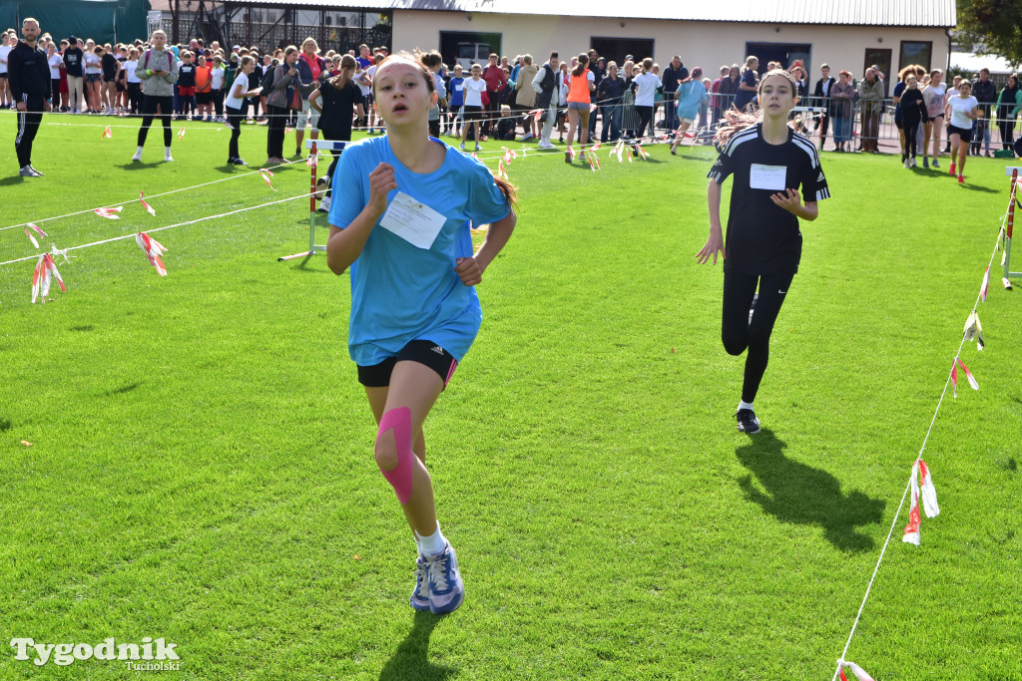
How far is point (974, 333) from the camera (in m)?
5.617
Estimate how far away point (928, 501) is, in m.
3.648
